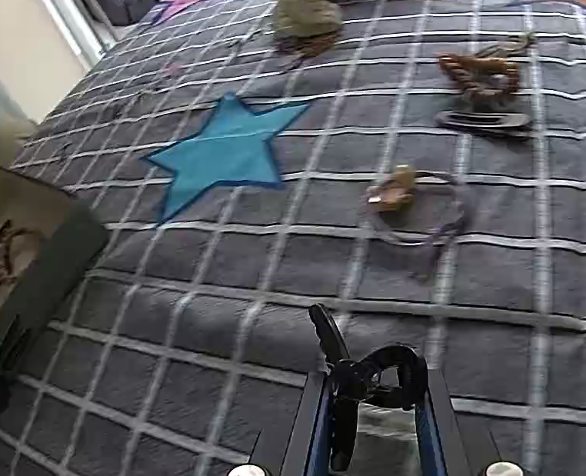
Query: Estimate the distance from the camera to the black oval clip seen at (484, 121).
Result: 24.9 centimeters.
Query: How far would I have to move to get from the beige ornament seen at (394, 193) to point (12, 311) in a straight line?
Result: 23.4 centimeters.
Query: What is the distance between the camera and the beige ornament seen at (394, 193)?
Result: 23.0 centimeters.
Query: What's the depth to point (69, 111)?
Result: 48.8 centimeters.
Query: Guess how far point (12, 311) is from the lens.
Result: 25.1 centimeters.
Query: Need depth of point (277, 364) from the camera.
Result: 20.1 centimeters.
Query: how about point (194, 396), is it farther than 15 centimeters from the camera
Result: Yep.
